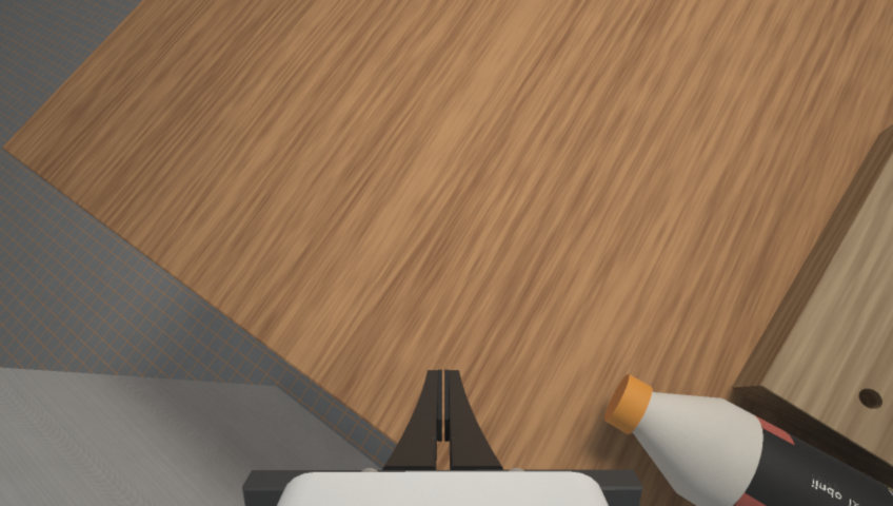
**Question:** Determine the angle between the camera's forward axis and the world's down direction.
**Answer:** About 23 deg

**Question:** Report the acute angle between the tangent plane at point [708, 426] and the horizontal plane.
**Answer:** About 32 deg

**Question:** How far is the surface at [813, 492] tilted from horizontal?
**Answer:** About 8 deg

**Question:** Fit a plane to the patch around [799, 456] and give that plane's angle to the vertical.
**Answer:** About 54 deg

